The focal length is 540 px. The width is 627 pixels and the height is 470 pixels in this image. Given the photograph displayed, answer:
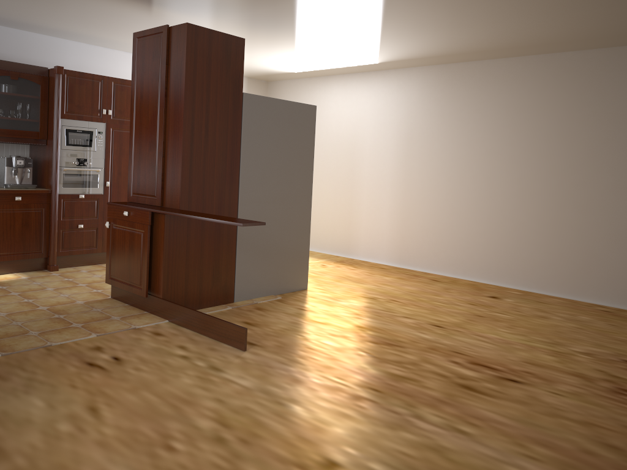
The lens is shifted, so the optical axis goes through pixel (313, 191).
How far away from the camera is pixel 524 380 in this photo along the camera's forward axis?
3123mm

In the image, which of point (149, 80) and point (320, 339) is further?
point (149, 80)

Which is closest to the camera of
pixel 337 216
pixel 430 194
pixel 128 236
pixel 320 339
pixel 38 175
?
pixel 320 339

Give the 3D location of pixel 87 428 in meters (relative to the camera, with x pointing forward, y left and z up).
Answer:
(2.33, 0.97, -1.02)

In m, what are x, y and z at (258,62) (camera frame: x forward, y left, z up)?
(6.79, 0.69, 1.62)

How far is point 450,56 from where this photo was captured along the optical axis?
19.3 feet

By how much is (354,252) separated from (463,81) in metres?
2.58

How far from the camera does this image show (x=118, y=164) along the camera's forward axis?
5925 millimetres

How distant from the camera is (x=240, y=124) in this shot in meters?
4.45

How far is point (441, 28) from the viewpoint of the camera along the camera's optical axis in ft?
15.7

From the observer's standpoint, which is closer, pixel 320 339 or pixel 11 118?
pixel 320 339

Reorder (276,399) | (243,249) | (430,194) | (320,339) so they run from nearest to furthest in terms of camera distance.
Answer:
(276,399), (320,339), (243,249), (430,194)

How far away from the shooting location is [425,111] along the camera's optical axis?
6473 millimetres

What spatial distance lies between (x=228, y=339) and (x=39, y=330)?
1.27m

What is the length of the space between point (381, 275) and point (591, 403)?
3.33 metres

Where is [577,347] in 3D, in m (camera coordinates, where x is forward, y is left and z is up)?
(3.80, -1.85, -1.09)

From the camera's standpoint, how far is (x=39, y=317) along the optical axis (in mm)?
3839

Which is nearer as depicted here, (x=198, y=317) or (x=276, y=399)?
(x=276, y=399)

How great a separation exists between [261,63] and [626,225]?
4.43m

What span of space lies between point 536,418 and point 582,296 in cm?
309

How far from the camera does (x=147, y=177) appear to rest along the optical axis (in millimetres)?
4326

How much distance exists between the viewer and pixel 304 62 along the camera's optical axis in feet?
21.8

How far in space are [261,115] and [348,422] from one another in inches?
110
